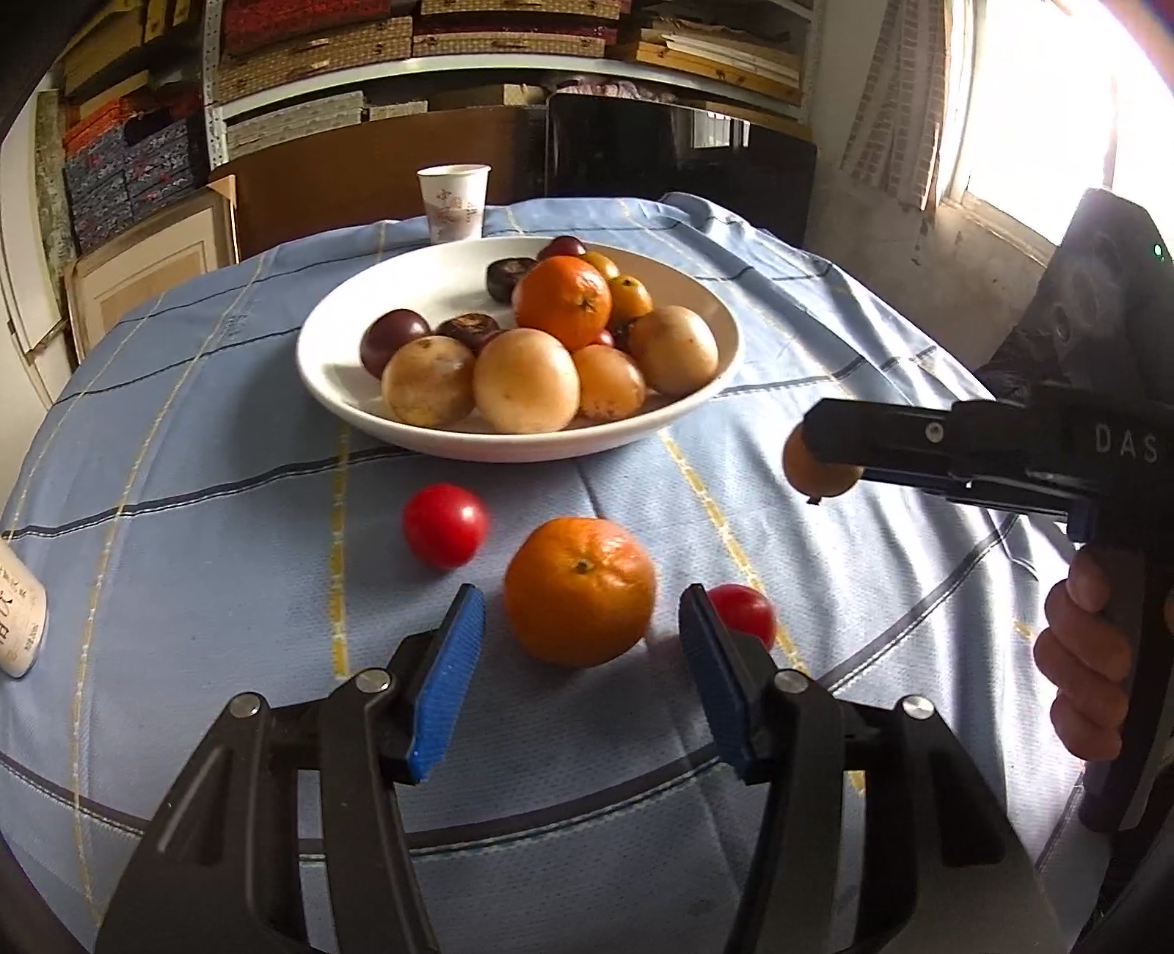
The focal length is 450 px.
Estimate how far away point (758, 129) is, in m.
1.031
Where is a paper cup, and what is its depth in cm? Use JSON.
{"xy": [454, 190], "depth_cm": 35.8}
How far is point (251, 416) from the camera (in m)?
0.214
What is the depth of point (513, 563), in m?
0.133
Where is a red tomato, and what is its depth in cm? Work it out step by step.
Location: (446, 525)
Edge pixels: (408, 502), (479, 547)
Size in pixels = √((479 − 408)² + (547 − 502)²) = 84 px
Actual size ≈ 3.0 cm
Depth = focal length × actual size ÷ size in pixels = 450 × 3.0 ÷ 84 = 16.1 cm
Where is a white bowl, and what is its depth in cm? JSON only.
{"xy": [438, 282], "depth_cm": 30.3}
